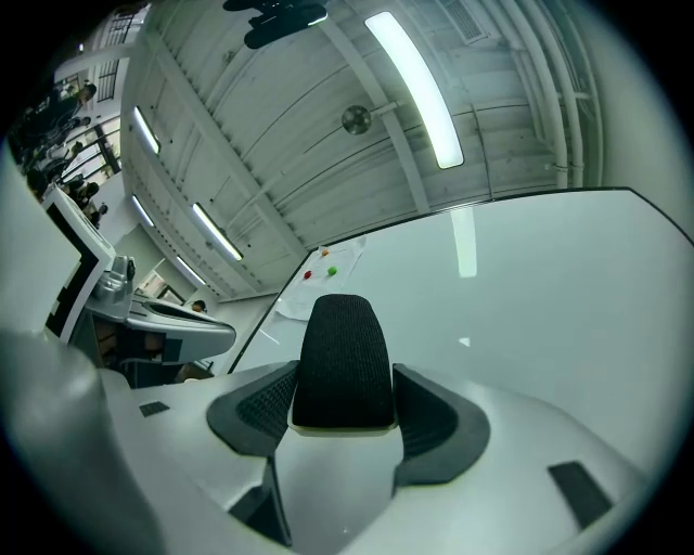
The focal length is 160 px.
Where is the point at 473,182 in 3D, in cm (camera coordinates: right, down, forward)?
(112.1, -88.0, 110.2)

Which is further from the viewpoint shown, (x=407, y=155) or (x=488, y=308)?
(x=407, y=155)

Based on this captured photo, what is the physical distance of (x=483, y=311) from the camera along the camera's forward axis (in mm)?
168

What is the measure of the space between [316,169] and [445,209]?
5.155 feet

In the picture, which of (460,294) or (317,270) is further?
(317,270)

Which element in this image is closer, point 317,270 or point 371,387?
point 371,387

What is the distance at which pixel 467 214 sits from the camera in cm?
32.6

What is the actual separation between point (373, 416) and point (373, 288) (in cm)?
24.2

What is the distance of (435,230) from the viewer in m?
0.343

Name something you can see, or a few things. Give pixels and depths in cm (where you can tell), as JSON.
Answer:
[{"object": "whiteboard", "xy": [521, 283]}, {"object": "eraser", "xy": [344, 359], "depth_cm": 9.6}]

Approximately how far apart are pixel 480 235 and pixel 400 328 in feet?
0.799

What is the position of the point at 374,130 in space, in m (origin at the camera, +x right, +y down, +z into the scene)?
(0.237, -1.285, 1.084)

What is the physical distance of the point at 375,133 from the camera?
43.41 inches

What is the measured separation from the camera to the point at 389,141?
44.04 inches

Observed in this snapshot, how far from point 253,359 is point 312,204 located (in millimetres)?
1845

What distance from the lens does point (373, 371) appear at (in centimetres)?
9.1

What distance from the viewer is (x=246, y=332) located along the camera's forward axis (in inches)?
136.26

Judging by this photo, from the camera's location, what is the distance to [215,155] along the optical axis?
1374 mm
